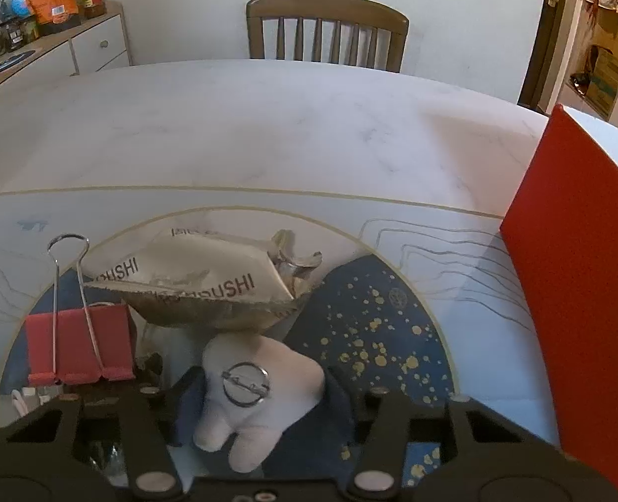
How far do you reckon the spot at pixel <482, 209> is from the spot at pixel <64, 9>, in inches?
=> 43.2in.
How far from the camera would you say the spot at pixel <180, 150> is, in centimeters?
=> 29.6cm.
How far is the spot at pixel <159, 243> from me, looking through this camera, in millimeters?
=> 145mm.
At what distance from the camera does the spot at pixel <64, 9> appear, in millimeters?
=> 688mm.
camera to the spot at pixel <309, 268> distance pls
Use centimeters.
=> 20.8cm.
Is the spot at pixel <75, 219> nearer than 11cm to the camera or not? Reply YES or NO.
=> NO.
